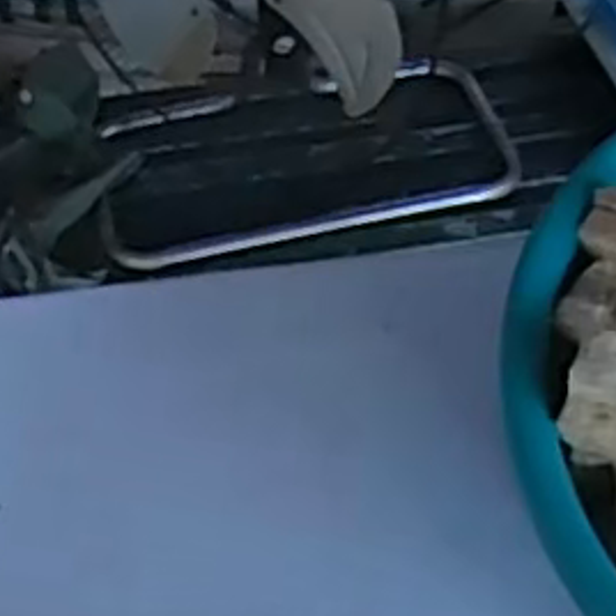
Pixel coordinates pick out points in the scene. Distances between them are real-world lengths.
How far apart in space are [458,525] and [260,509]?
91 mm

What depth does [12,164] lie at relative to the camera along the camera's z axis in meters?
1.291

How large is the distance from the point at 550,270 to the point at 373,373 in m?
0.144

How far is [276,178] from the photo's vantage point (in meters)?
1.334

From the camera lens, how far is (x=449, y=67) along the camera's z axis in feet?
4.606

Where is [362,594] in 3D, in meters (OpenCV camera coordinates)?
(0.024, 0.126, 0.586)

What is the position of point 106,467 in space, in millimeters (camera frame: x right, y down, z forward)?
(-96, 76, 631)

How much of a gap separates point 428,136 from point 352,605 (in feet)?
2.831

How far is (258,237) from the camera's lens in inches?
49.51

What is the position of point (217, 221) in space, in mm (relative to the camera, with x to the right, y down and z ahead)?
(-93, -88, 1346)

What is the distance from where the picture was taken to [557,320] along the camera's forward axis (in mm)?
527

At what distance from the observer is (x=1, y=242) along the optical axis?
124.4 cm

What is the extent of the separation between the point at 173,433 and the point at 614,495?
9.11 inches

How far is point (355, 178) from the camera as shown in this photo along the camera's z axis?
4.435ft

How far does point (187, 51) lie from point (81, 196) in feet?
0.594

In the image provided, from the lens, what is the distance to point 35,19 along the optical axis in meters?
1.583

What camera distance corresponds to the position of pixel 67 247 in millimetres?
1271
